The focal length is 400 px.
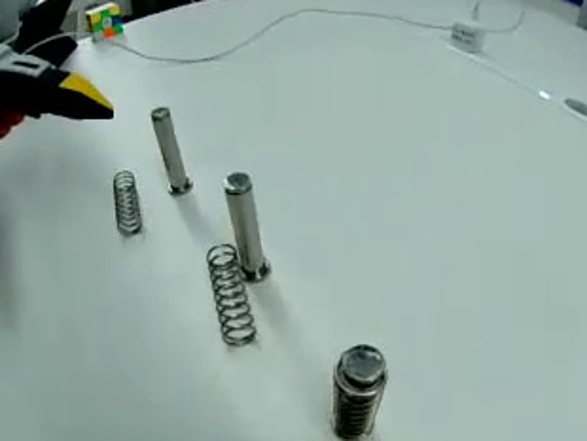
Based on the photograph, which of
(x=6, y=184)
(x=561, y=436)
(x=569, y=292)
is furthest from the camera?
(x=6, y=184)

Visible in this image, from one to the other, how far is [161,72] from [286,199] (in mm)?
283

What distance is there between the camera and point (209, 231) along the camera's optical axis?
0.742ft

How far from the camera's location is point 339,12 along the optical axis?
0.577 meters

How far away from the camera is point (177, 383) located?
0.522 ft

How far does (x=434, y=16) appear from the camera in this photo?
0.585 m

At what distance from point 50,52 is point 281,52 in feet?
1.280

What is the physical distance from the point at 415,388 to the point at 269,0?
2.331ft

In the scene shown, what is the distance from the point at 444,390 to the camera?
14.8 cm

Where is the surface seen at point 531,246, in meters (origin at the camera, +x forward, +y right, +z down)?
(0.204, 0.138, 0.013)

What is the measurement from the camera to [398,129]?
0.299m

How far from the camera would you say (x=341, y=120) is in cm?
31.1

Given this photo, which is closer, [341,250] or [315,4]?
[341,250]

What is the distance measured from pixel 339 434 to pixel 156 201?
0.182 meters

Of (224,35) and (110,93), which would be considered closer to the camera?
(110,93)

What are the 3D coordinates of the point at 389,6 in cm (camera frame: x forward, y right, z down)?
(61.8, 15.6, -38.2)

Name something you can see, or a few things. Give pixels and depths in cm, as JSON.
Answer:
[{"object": "silvery coil spring", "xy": [358, 404], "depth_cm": 10.9}]

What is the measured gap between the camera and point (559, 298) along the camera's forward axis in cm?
17.7
